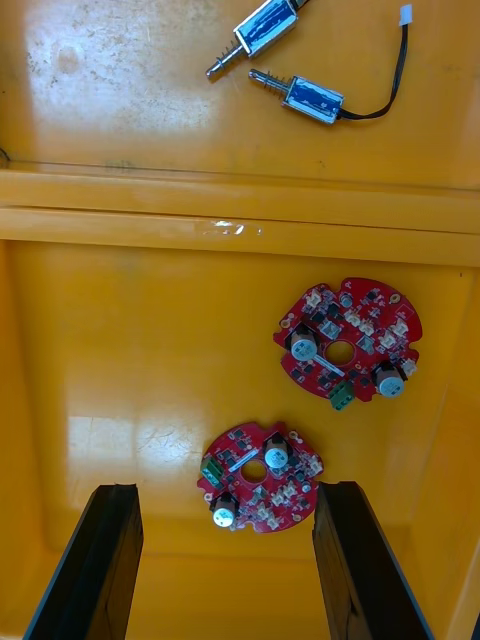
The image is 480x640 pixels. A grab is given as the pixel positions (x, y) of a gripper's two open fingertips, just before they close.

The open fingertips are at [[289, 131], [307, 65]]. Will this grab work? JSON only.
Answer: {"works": true}

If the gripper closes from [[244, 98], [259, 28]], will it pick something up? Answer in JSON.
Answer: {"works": false, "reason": "blocked"}

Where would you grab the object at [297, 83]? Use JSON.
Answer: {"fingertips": [[280, 130], [305, 60]]}

